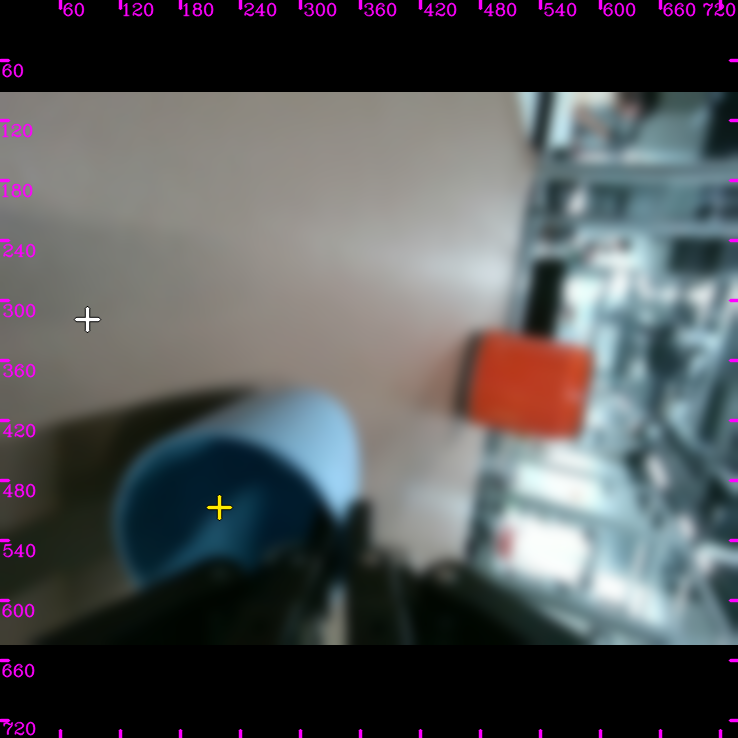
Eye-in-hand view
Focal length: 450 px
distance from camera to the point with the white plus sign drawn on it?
approximately 14.1 centimeters

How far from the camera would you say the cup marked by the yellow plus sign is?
approximately 19.0 centimeters

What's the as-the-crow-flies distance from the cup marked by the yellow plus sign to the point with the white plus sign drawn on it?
approximately 9.2 centimeters

